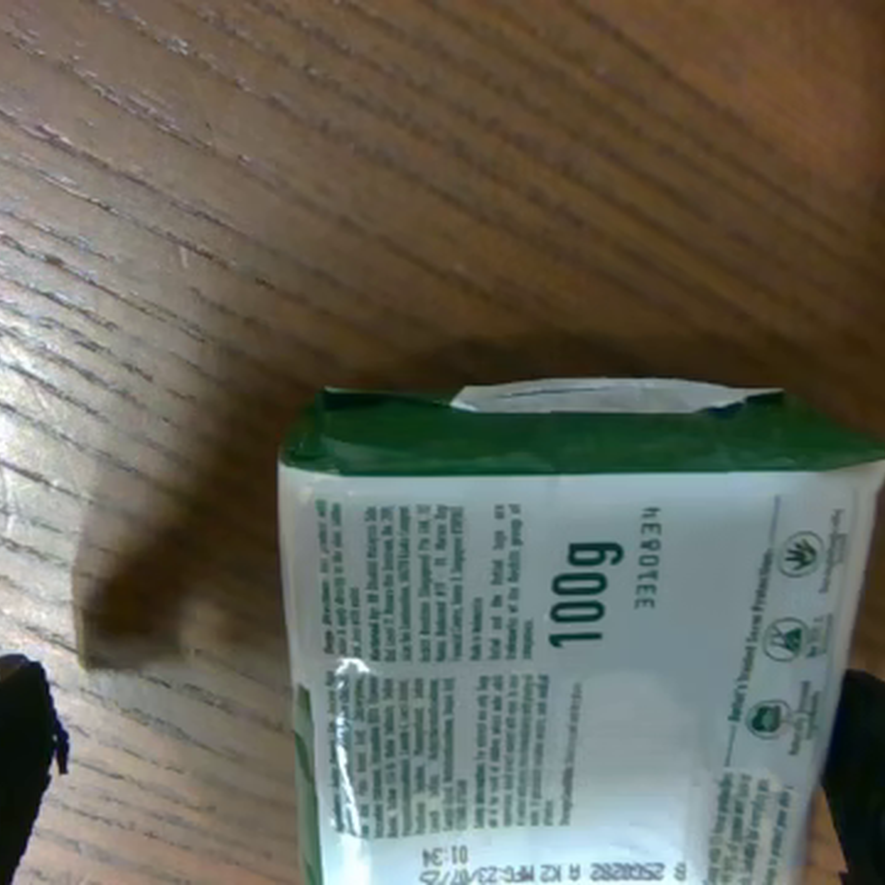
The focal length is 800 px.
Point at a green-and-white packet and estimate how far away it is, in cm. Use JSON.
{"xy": [576, 544], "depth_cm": 6.9}
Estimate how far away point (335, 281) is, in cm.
9.0
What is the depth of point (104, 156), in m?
0.086
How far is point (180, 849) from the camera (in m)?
0.113
